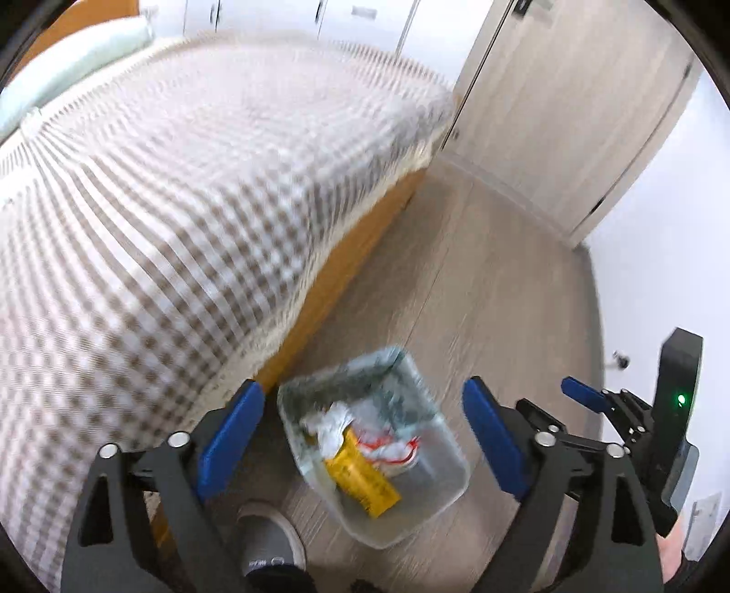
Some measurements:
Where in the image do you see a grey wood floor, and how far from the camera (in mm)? (479,297), 799 mm
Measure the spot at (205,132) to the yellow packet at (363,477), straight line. 523 mm
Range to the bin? 364 mm
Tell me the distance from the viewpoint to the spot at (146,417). 98 mm
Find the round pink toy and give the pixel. no round pink toy visible
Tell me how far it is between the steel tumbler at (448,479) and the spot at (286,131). not in this picture
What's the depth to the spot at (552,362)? 750 mm
